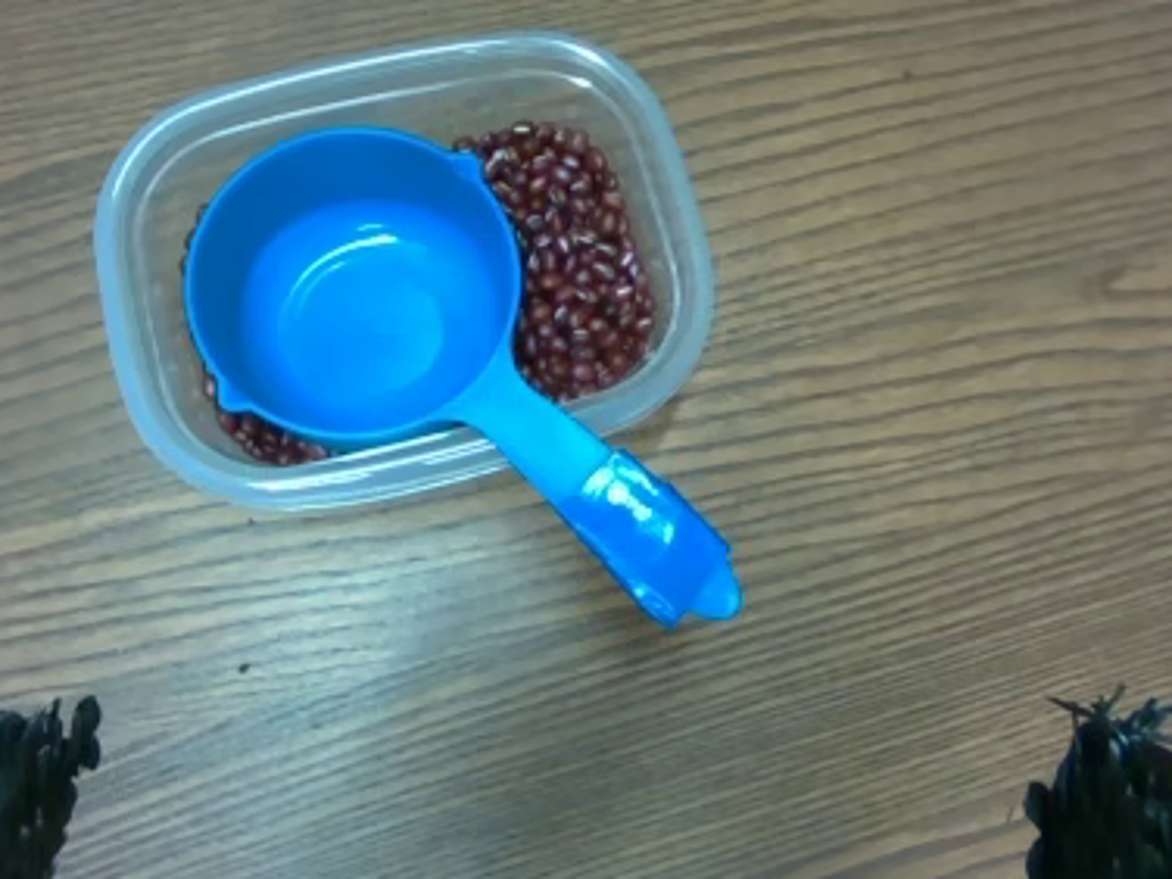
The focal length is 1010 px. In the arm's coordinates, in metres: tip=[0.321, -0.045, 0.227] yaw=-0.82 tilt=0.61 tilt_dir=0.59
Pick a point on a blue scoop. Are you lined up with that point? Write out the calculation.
Blue scoop: at (350, 285)
Where the gripper would land if lowered straight down: (488, 639)
Error right in the picture: about -0.045 m
Error up in the picture: about 0.107 m
Picture right, in the arm's axes = (cos(yaw), sin(yaw)) = (cos(-0.82), sin(-0.82)) = (0.682, -0.731)
Picture up, in the arm's axes = (-sin(yaw), cos(yaw)) = (0.731, 0.682)
Move = error right * picture right + error up * picture up = -0.045 * (0.682, -0.731) + 0.107 * (0.731, 0.682) = (0.048, 0.106) m
Target = tip + move = (0.321, -0.045) + (0.048, 0.106) = (0.369, 0.061) m
Distance to move = sqrt(0.048^2 + 0.106^2) = 0.116 m
Lined up (within 0.02 m)? 0.116 >= 0.02, so no
